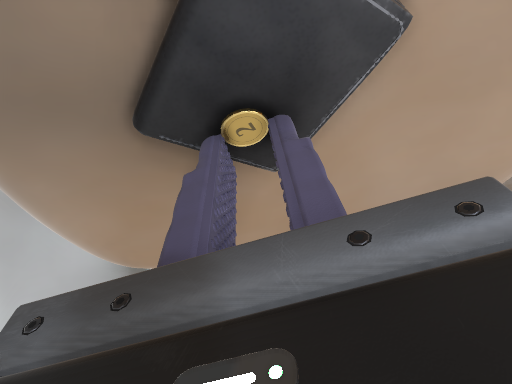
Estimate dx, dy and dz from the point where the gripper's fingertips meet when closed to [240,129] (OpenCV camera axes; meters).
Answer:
(-0.005, -0.008, -0.007)

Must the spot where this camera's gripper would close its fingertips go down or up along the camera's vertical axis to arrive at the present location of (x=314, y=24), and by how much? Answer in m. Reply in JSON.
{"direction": "up", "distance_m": 0.047}

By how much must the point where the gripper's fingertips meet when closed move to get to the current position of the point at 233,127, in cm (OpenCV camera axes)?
(-0.9, -0.9, -0.9)

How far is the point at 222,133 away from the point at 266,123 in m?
0.02

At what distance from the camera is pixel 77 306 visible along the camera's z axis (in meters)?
0.08

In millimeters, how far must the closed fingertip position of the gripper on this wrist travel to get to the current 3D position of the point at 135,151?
74

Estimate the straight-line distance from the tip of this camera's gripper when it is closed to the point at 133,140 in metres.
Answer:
0.07

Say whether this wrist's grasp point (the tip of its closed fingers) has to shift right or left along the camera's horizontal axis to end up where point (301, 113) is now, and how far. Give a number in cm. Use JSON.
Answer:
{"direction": "right", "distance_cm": 2.6}

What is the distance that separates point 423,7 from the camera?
0.17 metres

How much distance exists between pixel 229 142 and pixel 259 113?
0.02 m

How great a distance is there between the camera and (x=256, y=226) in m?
0.32

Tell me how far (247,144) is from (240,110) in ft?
0.08

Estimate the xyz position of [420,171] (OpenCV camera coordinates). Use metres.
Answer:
(0.133, -0.017, 0.286)

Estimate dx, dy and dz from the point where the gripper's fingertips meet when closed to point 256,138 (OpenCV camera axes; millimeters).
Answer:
(3, -4, 0)

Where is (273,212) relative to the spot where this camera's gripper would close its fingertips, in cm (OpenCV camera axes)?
(1.7, 4.1, 11.7)

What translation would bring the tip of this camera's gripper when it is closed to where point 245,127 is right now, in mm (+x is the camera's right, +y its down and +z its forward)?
(-3, -9, -8)

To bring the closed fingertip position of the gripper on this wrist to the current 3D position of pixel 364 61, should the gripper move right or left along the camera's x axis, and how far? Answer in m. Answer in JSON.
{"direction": "right", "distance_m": 0.053}

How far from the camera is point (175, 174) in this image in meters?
0.24

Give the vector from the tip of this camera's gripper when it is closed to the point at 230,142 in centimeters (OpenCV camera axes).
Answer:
(-1.1, -0.2, -0.1)

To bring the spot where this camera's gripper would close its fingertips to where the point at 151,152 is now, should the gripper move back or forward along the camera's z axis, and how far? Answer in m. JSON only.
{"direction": "forward", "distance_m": 0.030}
